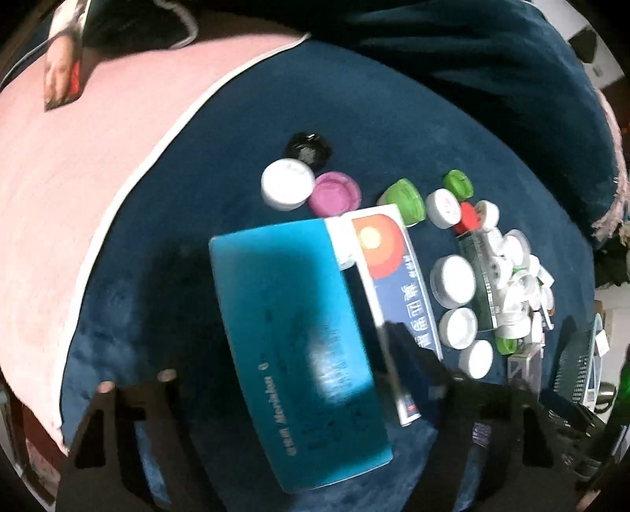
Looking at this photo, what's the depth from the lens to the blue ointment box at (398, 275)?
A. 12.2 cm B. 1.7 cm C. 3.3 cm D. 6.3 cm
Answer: A
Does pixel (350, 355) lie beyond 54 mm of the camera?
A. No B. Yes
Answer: B
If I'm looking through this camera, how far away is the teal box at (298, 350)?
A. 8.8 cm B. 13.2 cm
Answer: A
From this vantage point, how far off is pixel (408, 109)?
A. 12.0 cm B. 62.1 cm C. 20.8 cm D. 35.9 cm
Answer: C
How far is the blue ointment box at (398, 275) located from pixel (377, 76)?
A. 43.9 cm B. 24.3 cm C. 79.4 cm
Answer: B
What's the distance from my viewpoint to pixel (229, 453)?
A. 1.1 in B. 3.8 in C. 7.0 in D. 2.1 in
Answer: B
